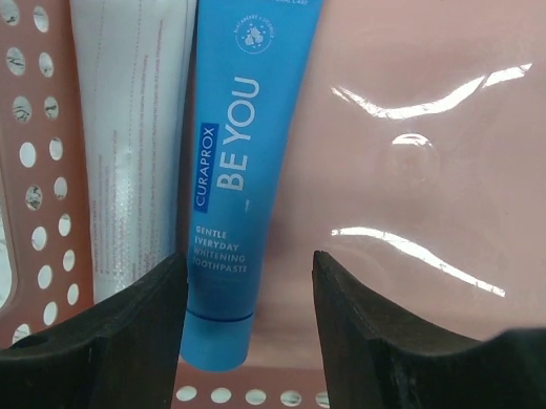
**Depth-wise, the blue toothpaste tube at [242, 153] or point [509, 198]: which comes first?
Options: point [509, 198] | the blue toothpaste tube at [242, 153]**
the blue toothpaste tube at [242, 153]

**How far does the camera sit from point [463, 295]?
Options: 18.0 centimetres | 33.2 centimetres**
18.0 centimetres

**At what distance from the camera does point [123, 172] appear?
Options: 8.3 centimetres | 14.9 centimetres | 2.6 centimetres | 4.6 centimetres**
14.9 centimetres

